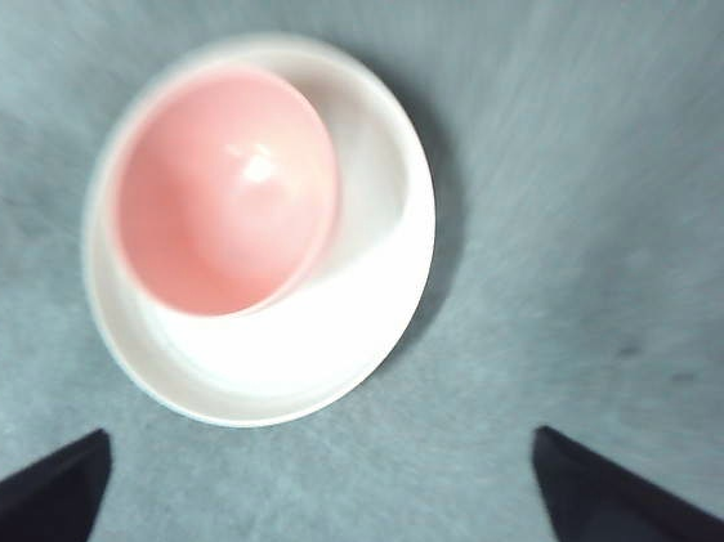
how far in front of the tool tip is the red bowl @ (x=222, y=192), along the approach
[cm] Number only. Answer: 22.3
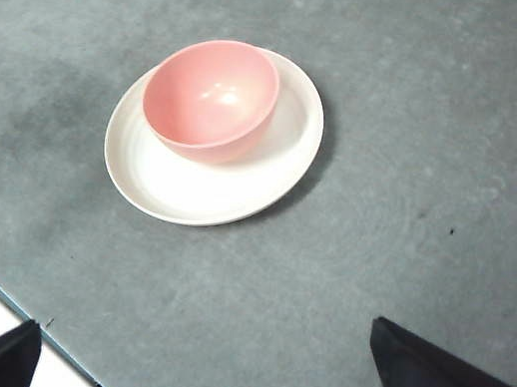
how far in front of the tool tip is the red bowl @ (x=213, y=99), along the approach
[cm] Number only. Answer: 34.7
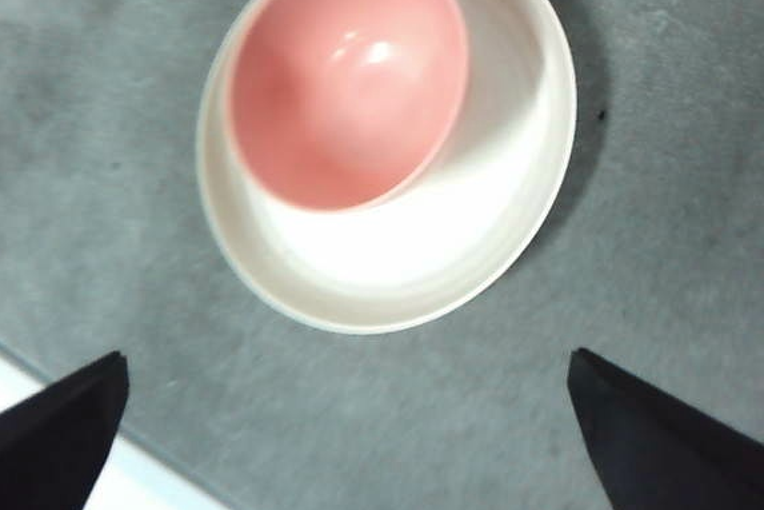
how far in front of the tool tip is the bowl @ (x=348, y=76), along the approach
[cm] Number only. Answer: 22.7
